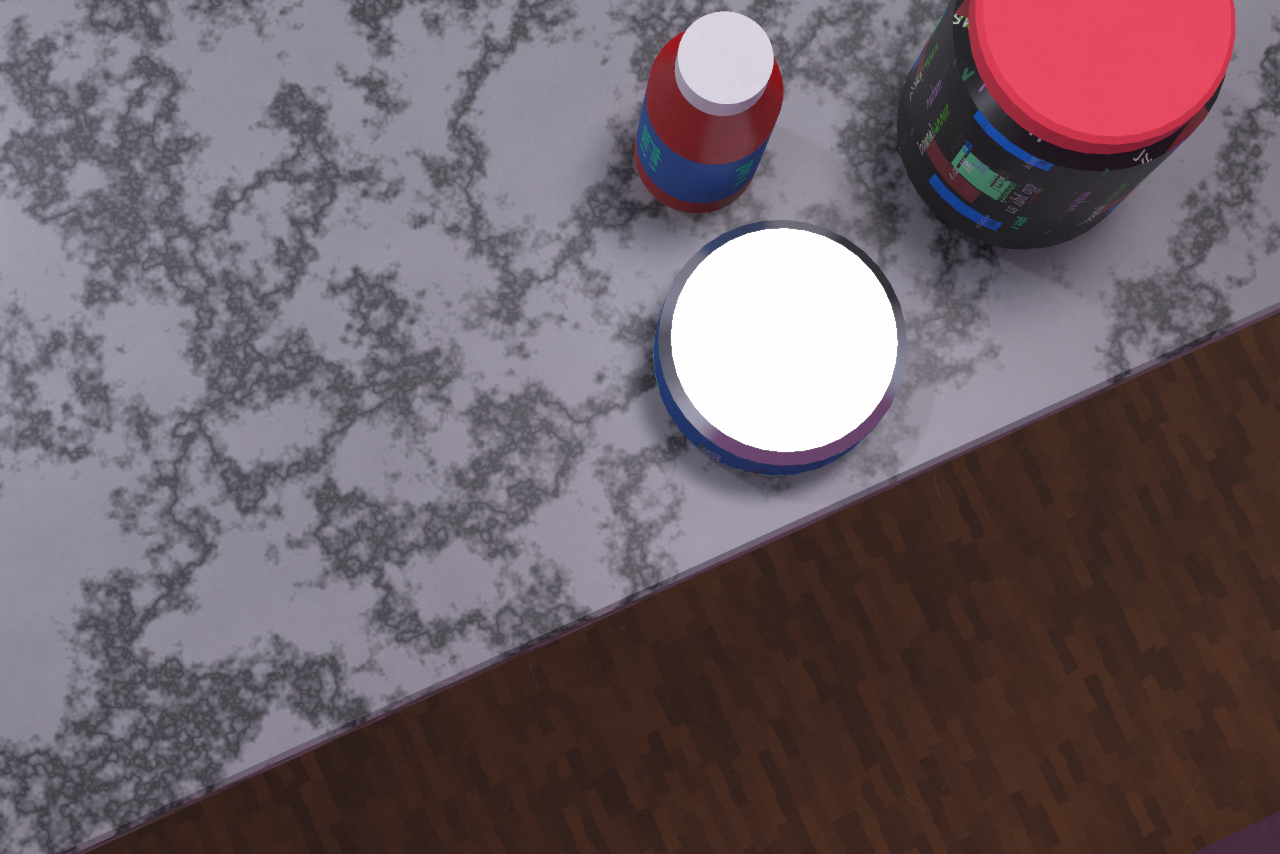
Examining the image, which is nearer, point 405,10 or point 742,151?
point 742,151

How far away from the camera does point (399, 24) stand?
85.8cm

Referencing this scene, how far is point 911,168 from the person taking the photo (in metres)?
0.846

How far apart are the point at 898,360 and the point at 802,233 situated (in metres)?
0.054

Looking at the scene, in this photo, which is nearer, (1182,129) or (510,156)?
(1182,129)

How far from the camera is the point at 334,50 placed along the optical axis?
2.807ft

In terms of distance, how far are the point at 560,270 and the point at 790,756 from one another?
2.645ft

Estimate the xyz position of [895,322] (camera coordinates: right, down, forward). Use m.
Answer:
(0.087, -0.035, 0.816)

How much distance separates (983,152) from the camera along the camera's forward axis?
0.772 metres

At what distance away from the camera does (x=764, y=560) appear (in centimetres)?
161.5

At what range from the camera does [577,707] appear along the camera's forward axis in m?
1.592

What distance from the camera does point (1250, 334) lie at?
5.447 feet

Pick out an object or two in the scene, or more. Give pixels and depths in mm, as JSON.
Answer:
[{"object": "can", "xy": [779, 347], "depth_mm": 812}]

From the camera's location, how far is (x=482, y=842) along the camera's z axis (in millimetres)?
1574

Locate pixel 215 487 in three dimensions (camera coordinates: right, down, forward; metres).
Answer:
(-0.146, 0.021, 0.828)

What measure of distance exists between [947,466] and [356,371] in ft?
2.801

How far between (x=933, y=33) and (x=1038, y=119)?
0.278 feet

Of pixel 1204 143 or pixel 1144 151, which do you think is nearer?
pixel 1144 151
